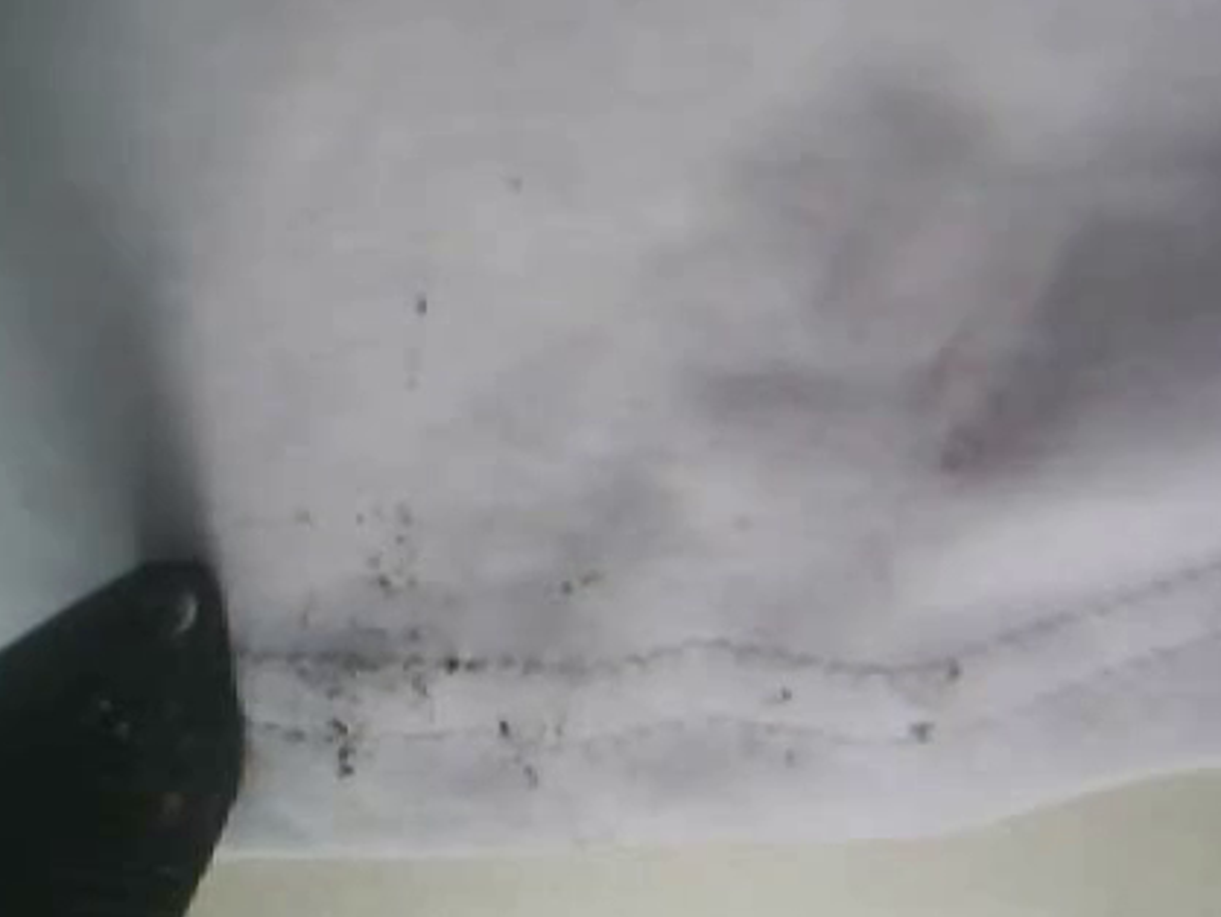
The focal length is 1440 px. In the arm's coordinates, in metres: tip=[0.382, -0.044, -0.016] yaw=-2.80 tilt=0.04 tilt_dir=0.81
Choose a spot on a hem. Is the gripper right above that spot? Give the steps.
Hem: pixel (743, 690)
Where the gripper would land: (815, 677)
Gap right in the picture ≈ -0.006 m
Gap up in the picture ≈ 0.000 m
Picture right, in the arm's axes = (cos(yaw), sin(yaw)) = (cos(-2.80), sin(-2.80)) = (-0.942, -0.335)
Picture up, in the arm's axes = (-sin(yaw), cos(yaw)) = (0.335, -0.942)
Move = gap right · picture right + gap up · picture up = -0.006 · (-0.942, -0.335) + 0.000 · (0.335, -0.942) = (0.006, 0.002) m
Target = tip + move = (0.382, -0.044) + (0.006, 0.002) = (0.388, -0.042) m
Distance to move = √(0.006² + 0.002²) = 0.006 m
Lined up (within 0.02 m)? 0.006 < 0.02, so yes
